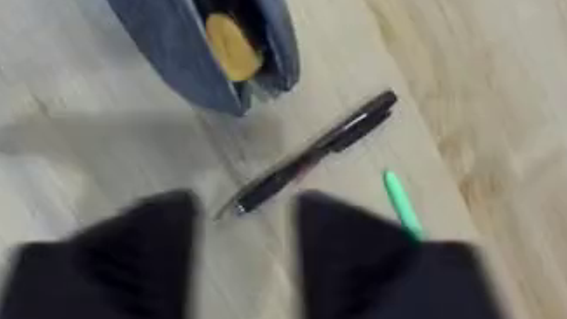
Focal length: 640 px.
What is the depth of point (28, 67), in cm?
37.3
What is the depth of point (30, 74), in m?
0.37
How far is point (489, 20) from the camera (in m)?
0.45
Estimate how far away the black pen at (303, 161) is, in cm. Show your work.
True size ≈ 13.3 cm
Edges: (230, 212), (395, 98)
Size in pixels = √((395 - 230)² + (212 - 98)²) = 201 px
Distance = focal length · true size / size in pixels = 640 · 13.3 / 201 = 42.3 cm
